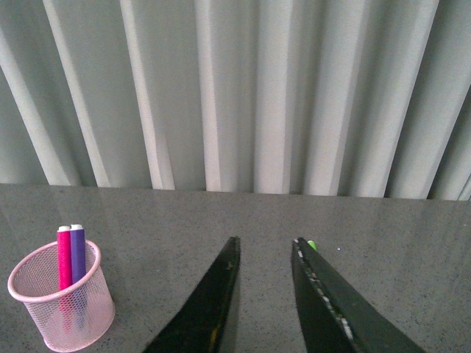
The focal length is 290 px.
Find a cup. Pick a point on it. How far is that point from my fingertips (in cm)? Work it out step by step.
Where the fingertips would meet: pixel (258, 245), depth ≈ 10.0 cm
Cup: pixel (63, 298), depth ≈ 29.3 cm
Ahead = object depth − fingertip depth = 29.3 − 10.0 = 19.3 cm
Right of the fingertips ≈ -18.2 cm
Down from the fingertips ≈ 9.8 cm
Straight-line distance = √(ahead² + right² + down²) = √(19.3² + (-18.2)² + 9.8²) = 28.3 cm
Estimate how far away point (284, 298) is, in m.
0.400
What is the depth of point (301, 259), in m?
0.083
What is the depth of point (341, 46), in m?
0.493
